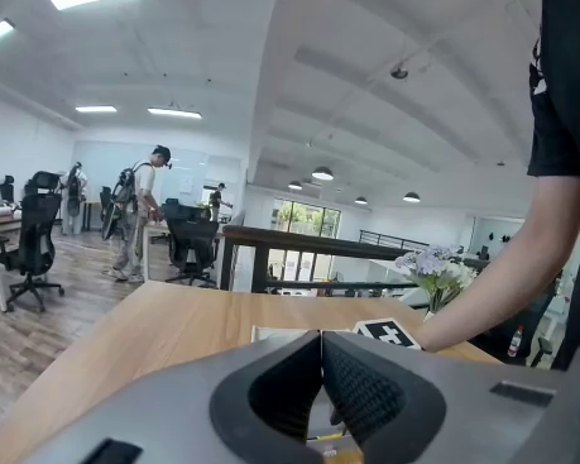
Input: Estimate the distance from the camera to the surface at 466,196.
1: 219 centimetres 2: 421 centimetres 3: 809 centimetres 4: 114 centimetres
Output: 2: 421 centimetres
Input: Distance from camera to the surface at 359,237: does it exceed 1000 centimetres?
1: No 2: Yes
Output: 1: No
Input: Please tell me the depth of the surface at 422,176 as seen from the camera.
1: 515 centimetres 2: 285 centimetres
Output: 1: 515 centimetres
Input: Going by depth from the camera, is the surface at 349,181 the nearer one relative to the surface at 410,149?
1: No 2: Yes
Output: 1: No
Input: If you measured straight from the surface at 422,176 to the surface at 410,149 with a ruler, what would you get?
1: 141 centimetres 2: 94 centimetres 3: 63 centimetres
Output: 1: 141 centimetres
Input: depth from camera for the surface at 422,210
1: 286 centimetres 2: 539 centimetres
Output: 2: 539 centimetres
